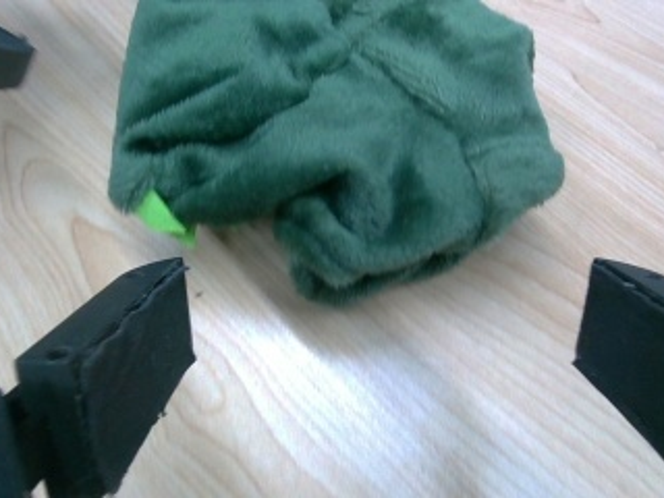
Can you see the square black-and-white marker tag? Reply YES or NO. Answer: NO
